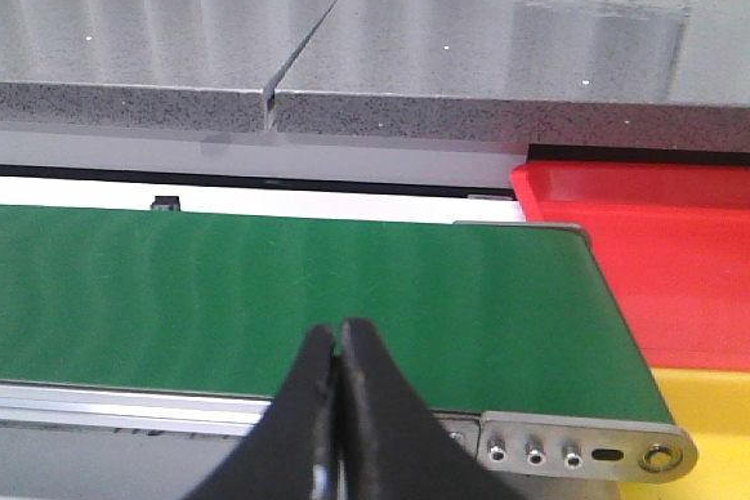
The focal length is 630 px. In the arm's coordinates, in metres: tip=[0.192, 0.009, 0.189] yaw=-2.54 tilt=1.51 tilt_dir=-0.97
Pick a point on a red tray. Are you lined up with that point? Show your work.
Red tray: pixel (647, 253)
Going straight down, the gripper lands: below the image
Gap right in the image ≈ 0.236 m
Gap up in the image ≈ 0.333 m
Image right, in the arm's axes = (cos(yaw), sin(yaw)) = (cos(-2.54), sin(-2.54)) = (-0.824, -0.566)
Image up, in the arm's axes = (-sin(yaw), cos(yaw)) = (0.566, -0.824)
Move = gap right × image right + gap up × image up = 0.236 × (-0.824, -0.566) + 0.333 × (0.566, -0.824) = (-0.006, -0.408) m
New position = tip + move = (0.192, 0.009) + (-0.006, -0.408) = (0.186, -0.399) m
Length of the move = √((-0.006)² + (-0.408)²) = 0.408 m
Lined up (within 0.02 m)? 0.408 ≥ 0.02, so no
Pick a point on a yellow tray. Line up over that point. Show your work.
Yellow tray: pixel (710, 447)
Going straight down, the gripper lands: below the image
Gap right in the image ≈ 0.188 m
Gap up in the image ≈ 0.150 m
Image right, in the arm's axes = (cos(yaw), sin(yaw)) = (cos(-2.54), sin(-2.54)) = (-0.824, -0.566)
Image up, in the arm's axes = (-sin(yaw), cos(yaw)) = (0.566, -0.824)
Move = gap right × image right + gap up × image up = 0.188 × (-0.824, -0.566) + 0.150 × (0.566, -0.824) = (-0.070, -0.230) m
New position = tip + move = (0.192, 0.009) + (-0.070, -0.230) = (0.122, -0.221) m
Length of the move = √((-0.070)² + (-0.230)²) = 0.240 m
Lined up already (within 0.02 m)? 0.240 ≥ 0.02, so no
